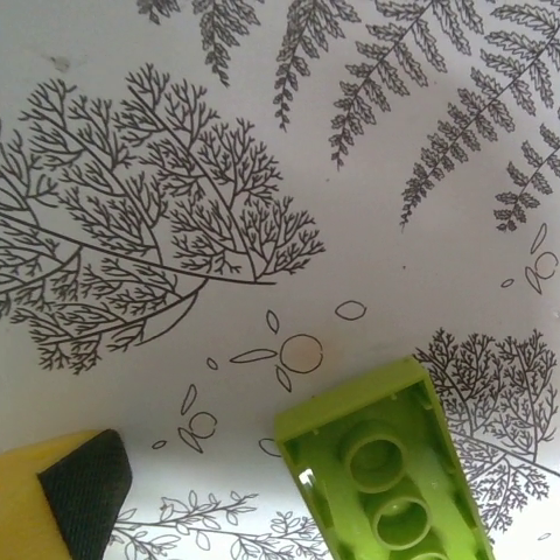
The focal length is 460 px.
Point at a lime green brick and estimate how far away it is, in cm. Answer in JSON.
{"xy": [368, 449], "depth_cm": 9.4}
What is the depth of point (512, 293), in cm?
10.2
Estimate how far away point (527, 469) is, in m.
0.113
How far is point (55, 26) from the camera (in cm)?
7.6
